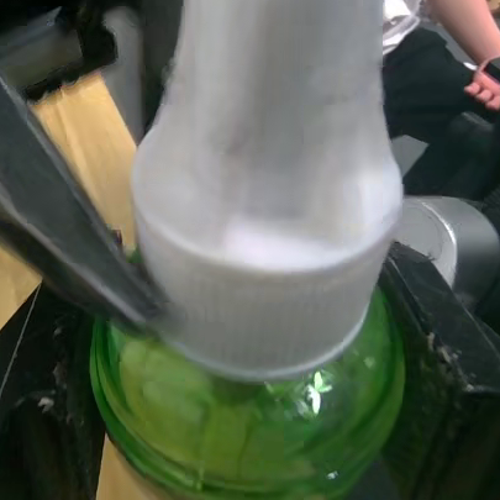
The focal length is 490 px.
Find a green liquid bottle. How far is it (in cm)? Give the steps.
Position in the image: (148, 404)
Edges: (107, 424), (402, 389)
Apparent size = sqrt((402 - 107)^2 + (424 - 389)^2) = 297 px
True size ≈ 3.9 cm
Depth = focal length * true size / apparent size = 490 * 3.9 / 297 = 6.4 cm
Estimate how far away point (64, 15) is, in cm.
10.8
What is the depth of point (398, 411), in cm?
6.5
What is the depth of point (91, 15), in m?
0.116
